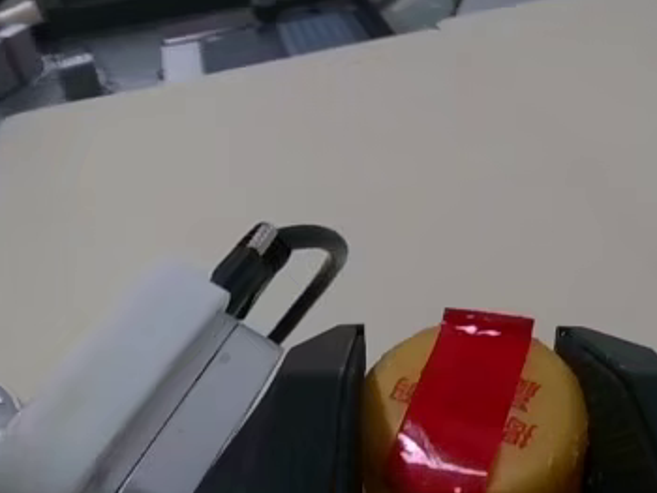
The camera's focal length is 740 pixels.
Query: In this picture, how far from the camera is the ridged cap seen at column 470, row 448?
A) 4.5 cm
B) 7.7 cm
C) 22.7 cm
D) 13.3 cm
Result: B
Query: Looking at this photo, what's the depth of the surface at column 254, row 57?
A) 103.9 cm
B) 174.2 cm
C) 292.1 cm
Result: A
Query: what is distance of the surface at column 624, row 388 to the camera
A) 12.7 cm
B) 36.9 cm
C) 21.6 cm
D) 7.4 cm
Result: D
Query: I'd like the distance from the camera to the surface at column 216, row 297.
A) 8.0 cm
B) 12.8 cm
Result: B
Query: Need the closer of the surface at column 415, row 413 and the surface at column 550, row 180 to the camera.
A) the surface at column 415, row 413
B) the surface at column 550, row 180
Result: A
